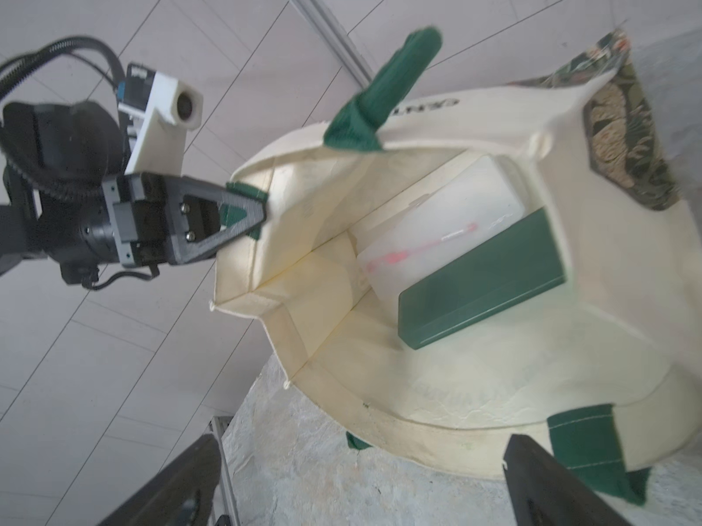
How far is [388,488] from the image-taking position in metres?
0.287

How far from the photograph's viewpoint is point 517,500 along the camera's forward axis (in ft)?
0.268

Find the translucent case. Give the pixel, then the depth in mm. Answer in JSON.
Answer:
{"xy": [436, 218], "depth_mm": 309}

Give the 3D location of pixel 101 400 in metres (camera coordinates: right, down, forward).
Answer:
(-0.456, 0.237, 0.551)

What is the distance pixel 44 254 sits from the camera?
245mm

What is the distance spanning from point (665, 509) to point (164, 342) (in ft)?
2.268

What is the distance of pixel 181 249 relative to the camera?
0.246m

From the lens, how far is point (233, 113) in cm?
56.3

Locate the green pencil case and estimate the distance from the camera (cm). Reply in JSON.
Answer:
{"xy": [482, 282], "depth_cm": 26.6}

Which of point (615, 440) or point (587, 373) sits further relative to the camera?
point (587, 373)

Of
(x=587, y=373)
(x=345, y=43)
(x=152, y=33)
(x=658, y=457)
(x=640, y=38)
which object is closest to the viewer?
(x=658, y=457)

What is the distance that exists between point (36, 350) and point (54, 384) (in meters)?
0.063

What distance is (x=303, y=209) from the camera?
0.249 m

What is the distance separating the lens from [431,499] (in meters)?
0.253

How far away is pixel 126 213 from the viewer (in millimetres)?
224

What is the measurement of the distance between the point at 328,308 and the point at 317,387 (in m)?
0.085

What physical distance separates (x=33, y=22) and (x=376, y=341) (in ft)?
2.037

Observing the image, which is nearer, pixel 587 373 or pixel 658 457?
pixel 658 457

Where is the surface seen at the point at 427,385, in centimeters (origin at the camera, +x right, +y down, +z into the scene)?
(7.2, 10.8, 26.9)
